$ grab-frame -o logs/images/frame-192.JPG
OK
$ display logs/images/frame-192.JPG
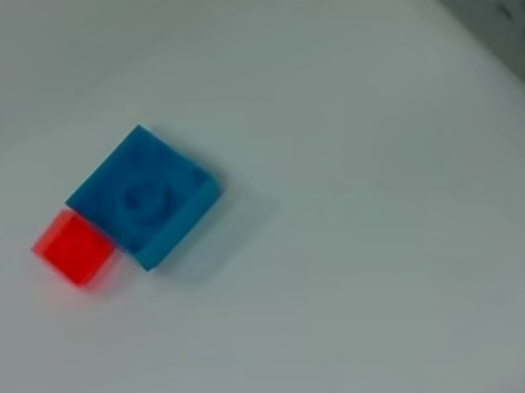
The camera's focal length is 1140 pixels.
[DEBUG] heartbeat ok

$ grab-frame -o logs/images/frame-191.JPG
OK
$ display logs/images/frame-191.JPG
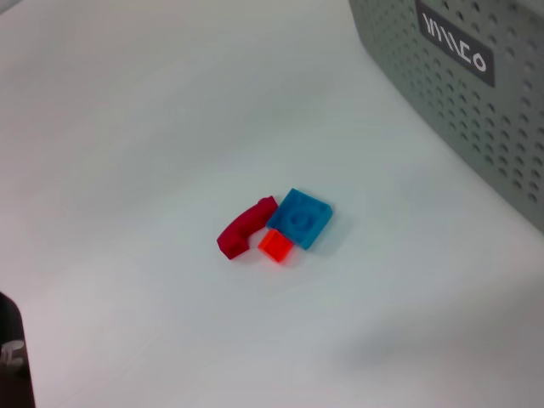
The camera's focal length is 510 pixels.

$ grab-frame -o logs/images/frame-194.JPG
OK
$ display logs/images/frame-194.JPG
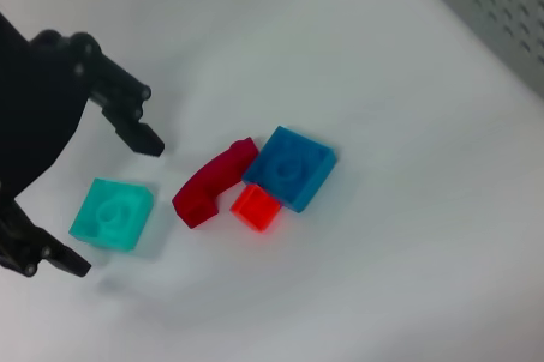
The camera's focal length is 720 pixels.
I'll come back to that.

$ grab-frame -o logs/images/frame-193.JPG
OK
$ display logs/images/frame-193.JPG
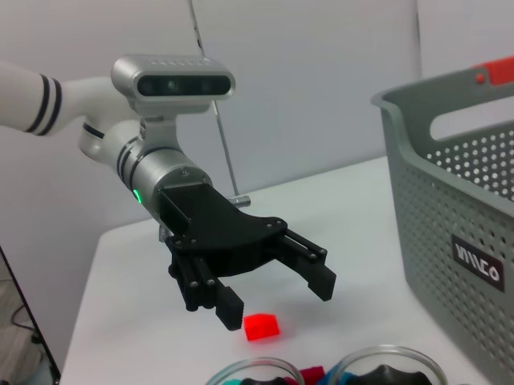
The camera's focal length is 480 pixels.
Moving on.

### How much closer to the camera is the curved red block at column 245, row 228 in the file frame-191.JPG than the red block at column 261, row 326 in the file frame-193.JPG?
122 mm.

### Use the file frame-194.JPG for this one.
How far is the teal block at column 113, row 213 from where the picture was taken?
356 mm.

